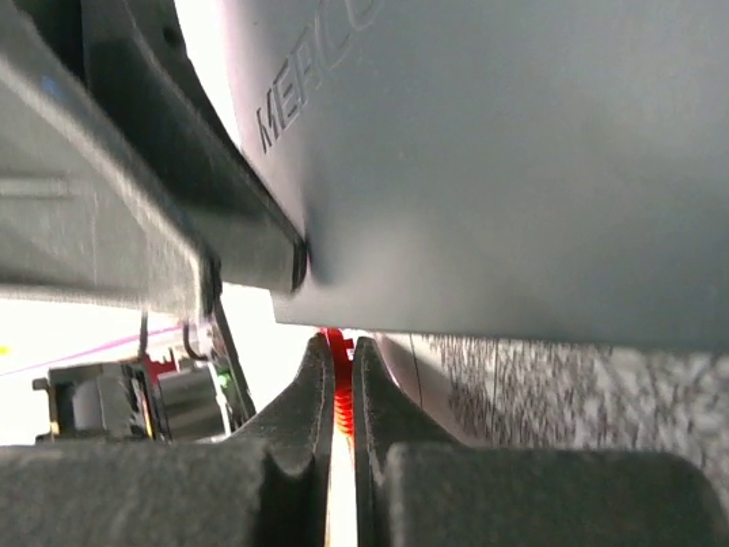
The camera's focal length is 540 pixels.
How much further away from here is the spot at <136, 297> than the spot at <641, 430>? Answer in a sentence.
I'd say 24 mm.

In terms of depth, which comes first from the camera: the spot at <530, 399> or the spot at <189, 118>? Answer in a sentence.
The spot at <530, 399> is closer.

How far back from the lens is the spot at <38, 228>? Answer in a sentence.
I'd say 107 mm.

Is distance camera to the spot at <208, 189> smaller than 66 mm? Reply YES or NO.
NO

